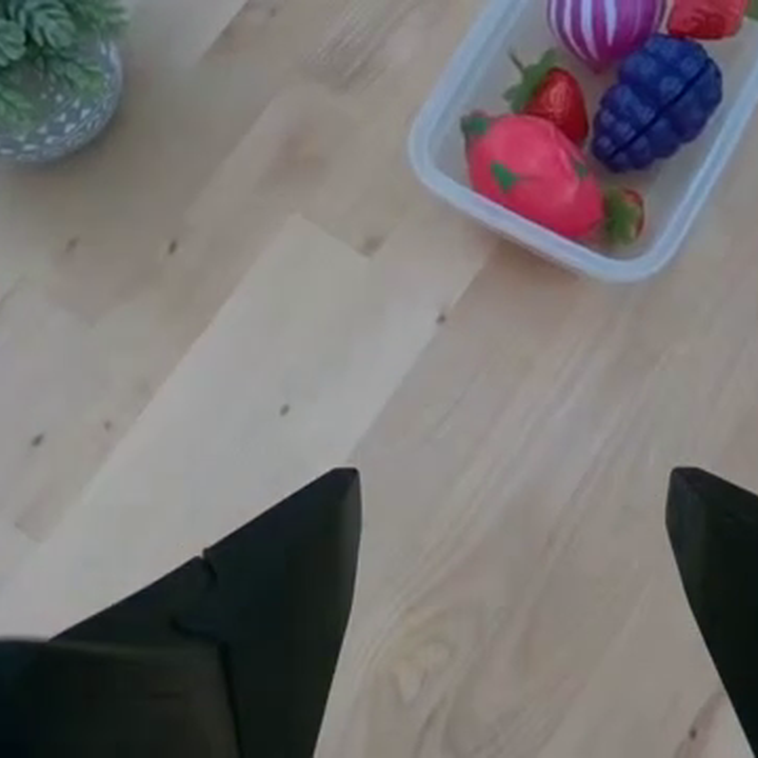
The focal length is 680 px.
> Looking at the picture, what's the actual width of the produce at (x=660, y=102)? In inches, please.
About 1.7 inches.
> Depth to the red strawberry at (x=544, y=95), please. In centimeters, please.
About 31.2 centimeters.
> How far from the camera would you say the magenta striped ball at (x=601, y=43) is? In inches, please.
About 12.2 inches.
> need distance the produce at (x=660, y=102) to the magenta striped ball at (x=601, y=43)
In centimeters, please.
About 4.2 centimeters.
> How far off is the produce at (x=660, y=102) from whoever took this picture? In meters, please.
About 0.295 meters.
